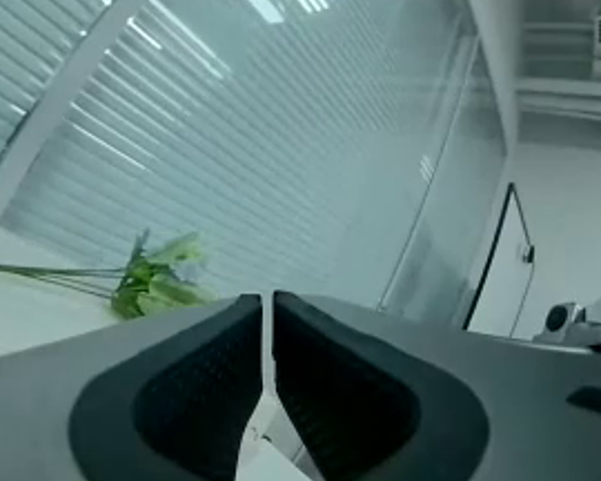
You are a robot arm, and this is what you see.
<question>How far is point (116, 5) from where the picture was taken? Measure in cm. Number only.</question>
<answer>32.4</answer>
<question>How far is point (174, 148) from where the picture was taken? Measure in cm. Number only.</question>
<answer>48.5</answer>
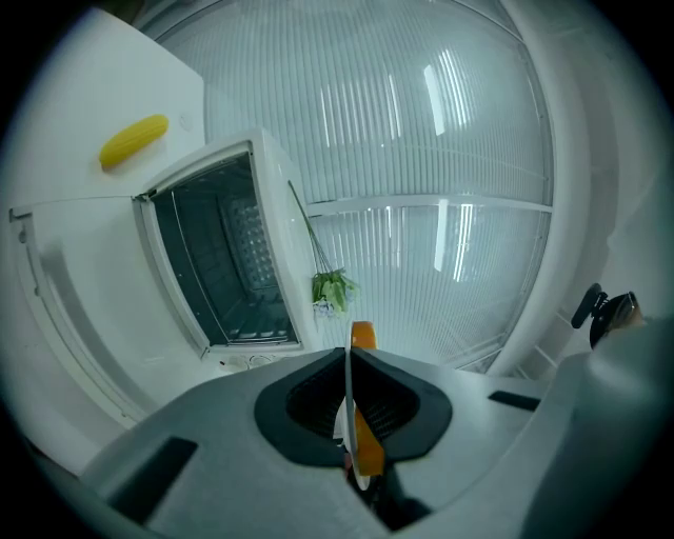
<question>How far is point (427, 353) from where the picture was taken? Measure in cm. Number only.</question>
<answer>77.7</answer>
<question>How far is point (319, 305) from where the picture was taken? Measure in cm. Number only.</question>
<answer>31.6</answer>
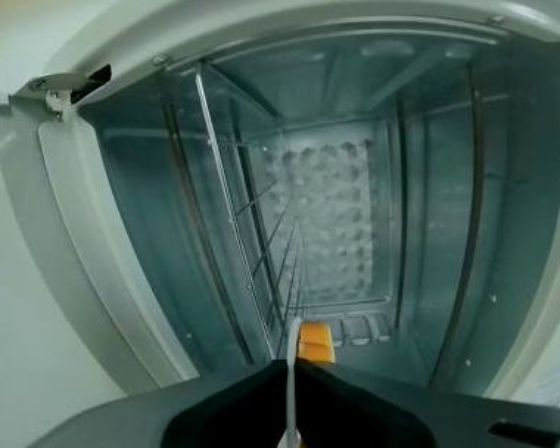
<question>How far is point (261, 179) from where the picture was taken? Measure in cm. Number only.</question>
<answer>30.5</answer>
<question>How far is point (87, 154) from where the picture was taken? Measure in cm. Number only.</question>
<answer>7.9</answer>
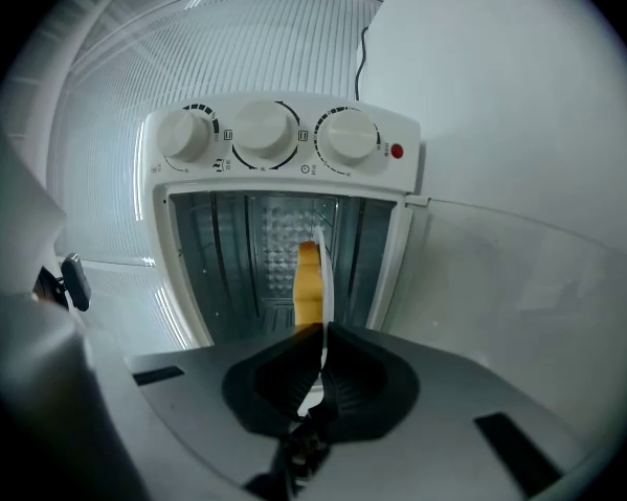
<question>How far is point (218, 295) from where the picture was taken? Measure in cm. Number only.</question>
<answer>20.6</answer>
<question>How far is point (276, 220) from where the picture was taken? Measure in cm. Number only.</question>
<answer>37.4</answer>
